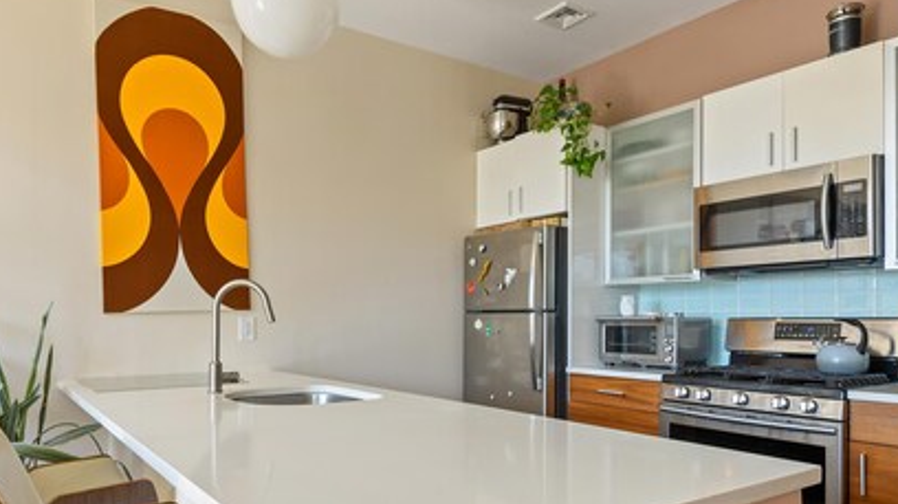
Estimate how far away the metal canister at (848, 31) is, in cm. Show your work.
Edges: (845, 2), (845, 51)
True span ≈ 19.5 cm
Span in pixels = 51 − 2 = 49 px
Focal length ≈ 630 px
Depth = focal length × true span ÷ span in pixels = 630 × 19.5 ÷ 49 = 250.7 cm
